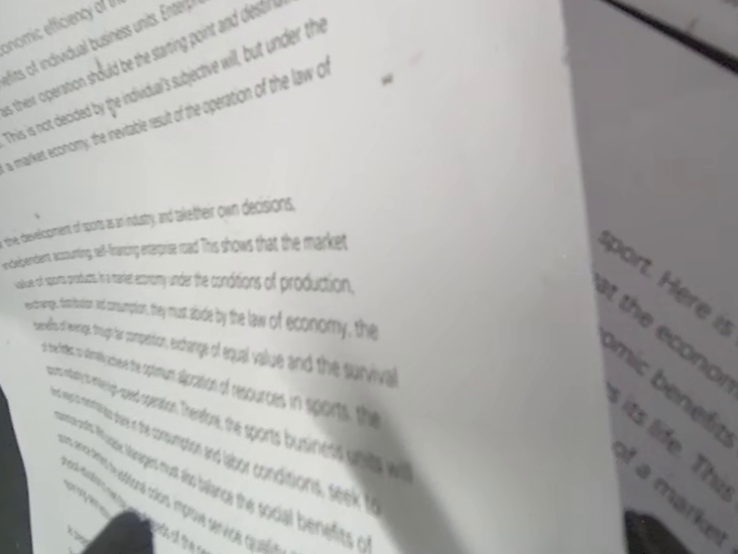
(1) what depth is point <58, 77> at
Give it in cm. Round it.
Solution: 15
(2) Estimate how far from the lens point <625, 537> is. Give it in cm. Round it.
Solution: 10
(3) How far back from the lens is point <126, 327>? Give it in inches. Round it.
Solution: 7
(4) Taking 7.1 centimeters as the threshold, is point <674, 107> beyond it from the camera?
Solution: yes
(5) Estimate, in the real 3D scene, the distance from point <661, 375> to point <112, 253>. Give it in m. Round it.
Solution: 0.13
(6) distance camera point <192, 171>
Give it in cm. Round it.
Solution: 14
